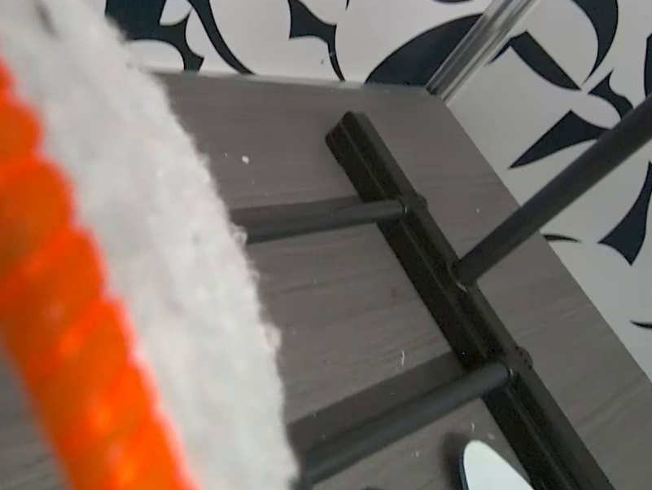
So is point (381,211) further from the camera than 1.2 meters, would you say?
nope

